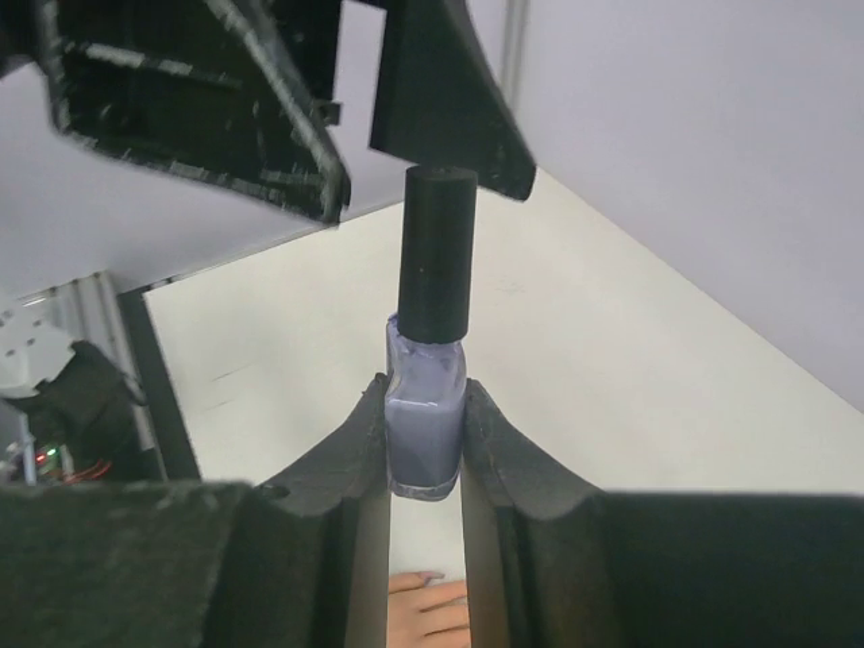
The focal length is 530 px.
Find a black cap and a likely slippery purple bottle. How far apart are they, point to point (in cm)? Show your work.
Black cap: at (439, 195), depth ≈ 10.2 cm
Likely slippery purple bottle: at (424, 401), depth ≈ 11.3 cm
Gap across the image ≈ 4.2 cm
Depth gap = 11.3 - 10.2 = 1.1 cm
Straight-line distance = √(gap across the image² + depth gap²) = √(4.2² + 1.1²) = 4.3 cm
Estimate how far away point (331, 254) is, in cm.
82.2
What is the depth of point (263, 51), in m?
0.11
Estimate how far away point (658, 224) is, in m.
0.79
